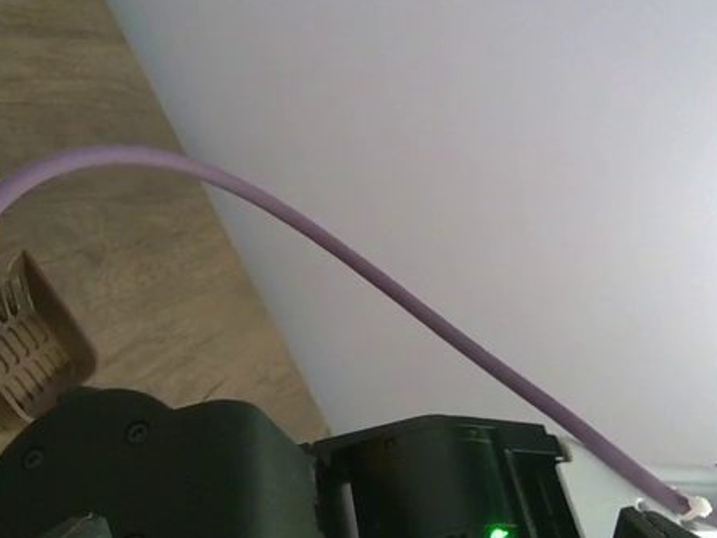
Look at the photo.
Operator: How far is the spot at pixel column 297, row 13 from me, looking through this camera? Report lengths in centimeters. Format: JSON
Robot: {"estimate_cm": 74.7}
Operator: Would you say the spot at pixel column 113, row 79 sits under 30 centimetres away from the camera? Format: JSON
Robot: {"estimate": false}
Operator: Can you tell how far the spot at pixel column 640, row 278 is from the camera? Report lengths in centimeters. Format: JSON
Robot: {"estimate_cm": 73.2}
Operator: Give me the range from the camera to the spot at pixel column 646, row 238. Report lengths in centimeters. Format: JSON
Robot: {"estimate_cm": 72.2}
Operator: depth from camera for the spot at pixel column 199, row 201
Report lengths in centimeters. Format: JSON
Robot: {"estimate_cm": 72.2}
Operator: What's the as-the-crow-flies distance from the spot at pixel column 646, row 238 to the spot at pixel column 612, row 356? Report lengths in centimeters. Format: JSON
Robot: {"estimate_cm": 14.6}
Operator: Which of the spot at pixel column 612, row 356 and the spot at pixel column 459, row 537 is the camera farther from? Format: JSON
Robot: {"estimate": "spot at pixel column 612, row 356"}
Operator: Please determine how far apart the spot at pixel column 640, row 278 and the spot at pixel column 199, row 201 are. Report lengths in centimeters. Format: JSON
Robot: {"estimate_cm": 51.4}
